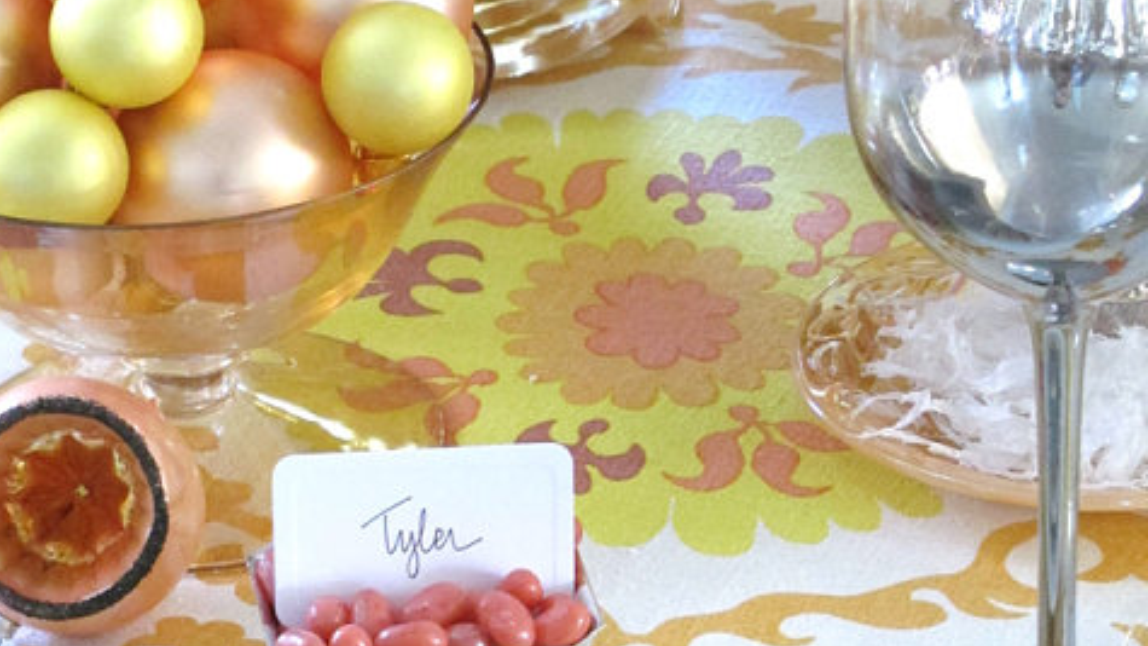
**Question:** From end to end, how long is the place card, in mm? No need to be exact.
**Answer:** 75 mm.

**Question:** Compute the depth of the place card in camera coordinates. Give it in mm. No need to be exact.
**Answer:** The place card sits about 993 mm away.

